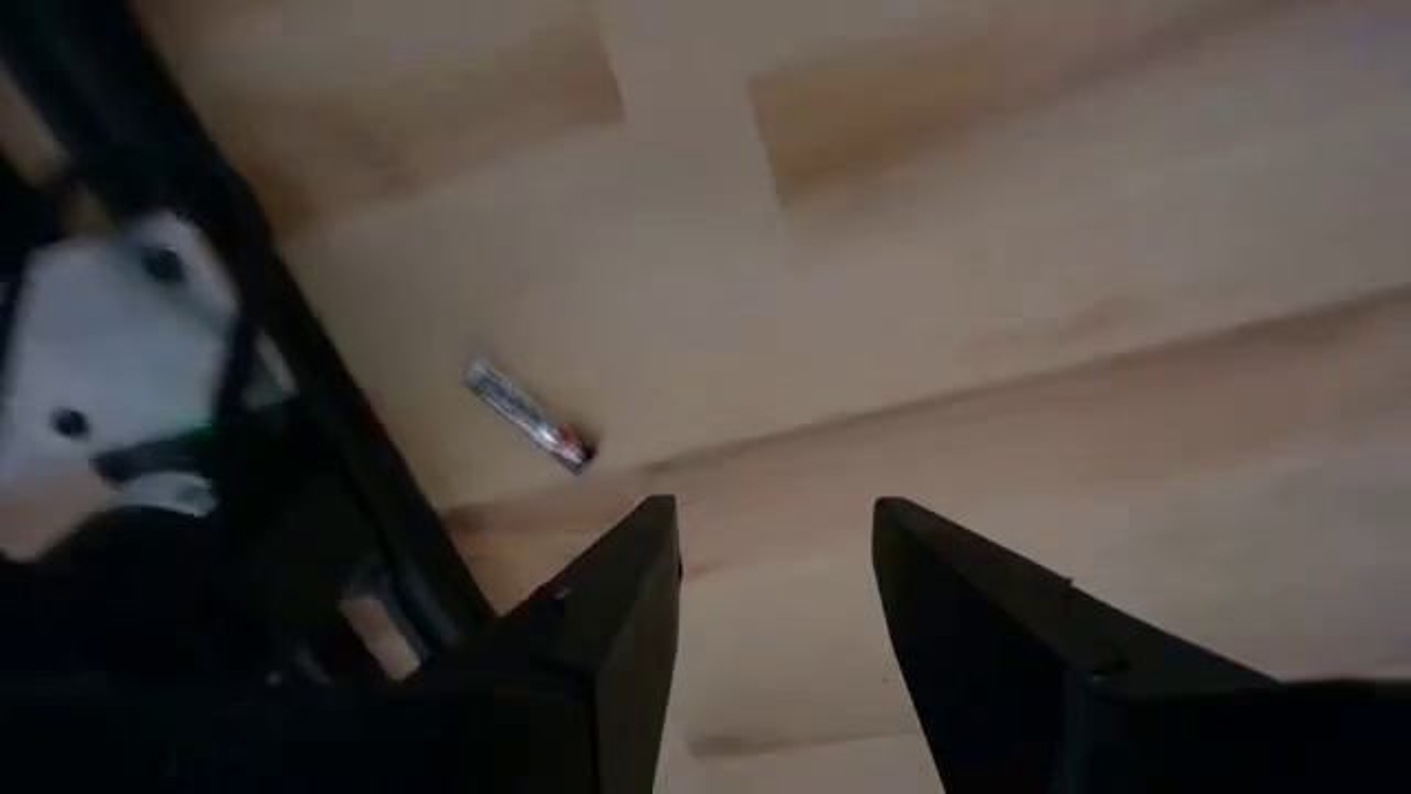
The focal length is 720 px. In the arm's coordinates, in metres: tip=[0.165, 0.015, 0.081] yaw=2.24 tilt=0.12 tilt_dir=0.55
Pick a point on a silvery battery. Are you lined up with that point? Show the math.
Silvery battery: at (552, 433)
Where the gripper would land: (754, 323)
Gap right in the picture ≈ -0.058 m
Gap up in the picture ≈ -0.035 m
Picture right, in the arm's axes = (cos(yaw), sin(yaw)) = (cos(2.24), sin(2.24)) = (-0.620, 0.784)
Picture up, in the arm's axes = (-sin(yaw), cos(yaw)) = (-0.784, -0.620)
Move = gap right × picture right + gap up × picture up = -0.058 × (-0.620, 0.784) + (-0.035) × (-0.784, -0.620) = (0.063, -0.024) m
Goal = tip + move = (0.165, 0.015) + (0.063, -0.024) = (0.228, -0.009) m
Length of the move = √(0.063² + (-0.024)²) = 0.067 m
Lined up (within 0.02 m)? 0.067 ≥ 0.02, so no
